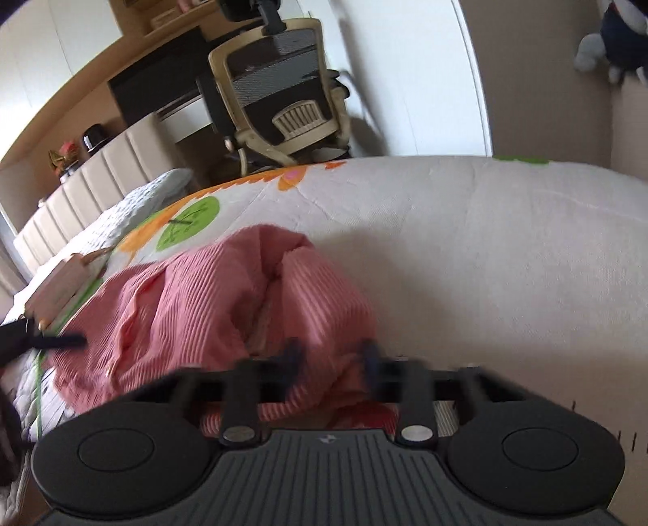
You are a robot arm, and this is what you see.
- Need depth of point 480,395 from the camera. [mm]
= 67
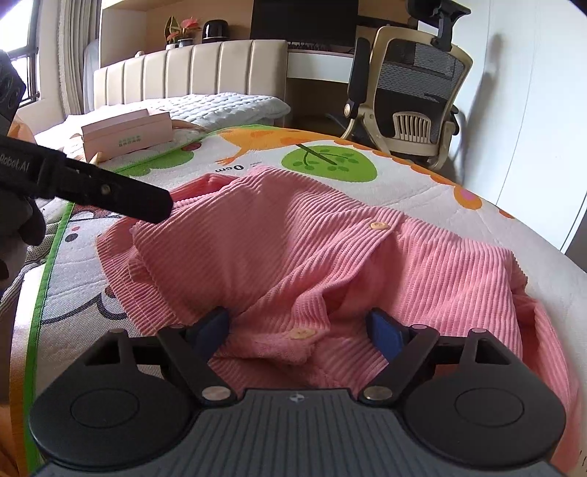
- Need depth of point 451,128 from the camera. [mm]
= 994
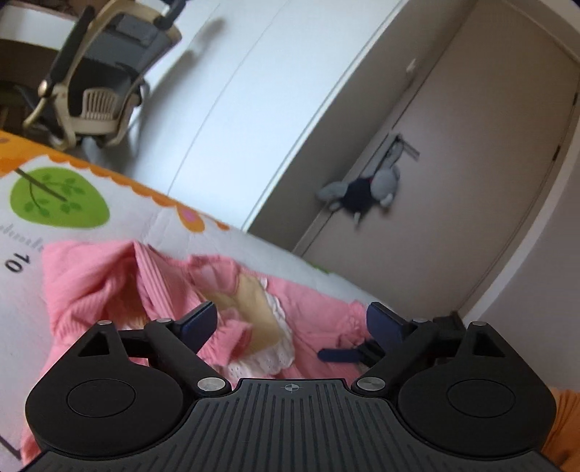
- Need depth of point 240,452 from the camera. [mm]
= 38
